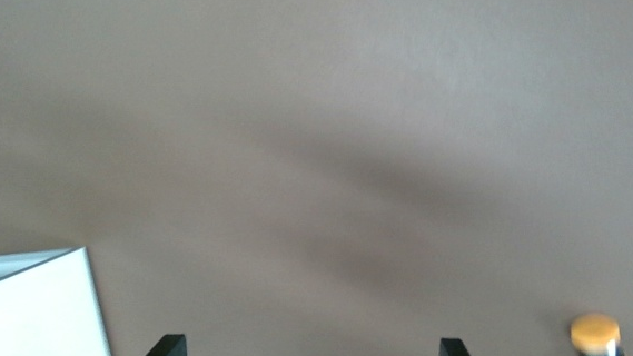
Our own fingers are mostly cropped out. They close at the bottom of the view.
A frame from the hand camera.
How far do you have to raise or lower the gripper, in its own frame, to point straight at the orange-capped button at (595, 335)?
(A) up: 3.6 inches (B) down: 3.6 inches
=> (B)
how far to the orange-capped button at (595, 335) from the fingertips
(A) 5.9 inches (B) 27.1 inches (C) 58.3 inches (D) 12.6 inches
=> (D)
